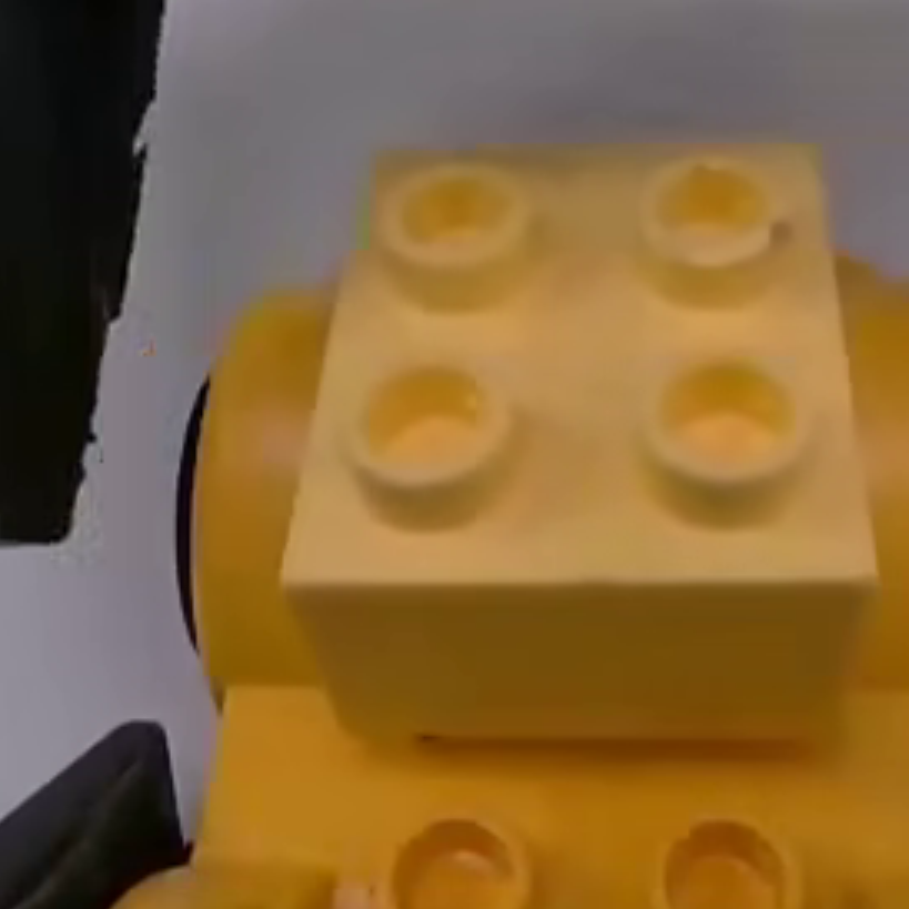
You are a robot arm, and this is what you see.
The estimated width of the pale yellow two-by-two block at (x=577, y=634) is 3.0 centimeters.
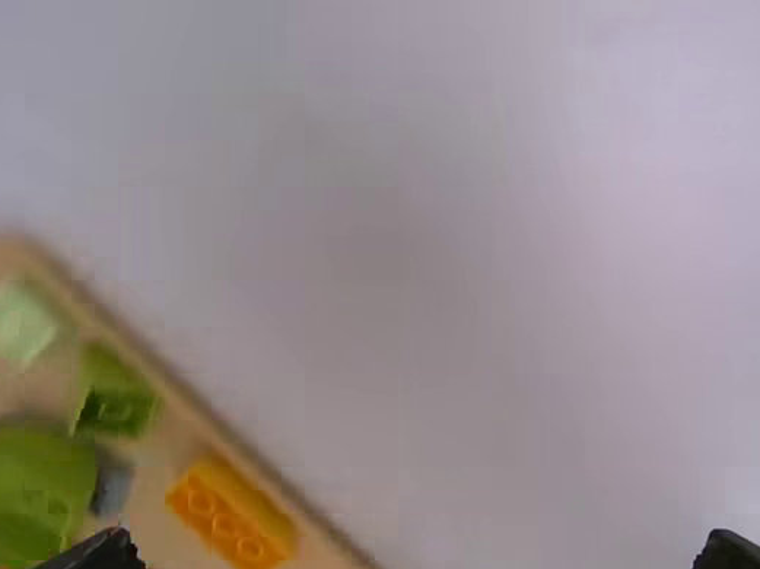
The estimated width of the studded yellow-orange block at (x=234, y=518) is 3.7 centimeters.
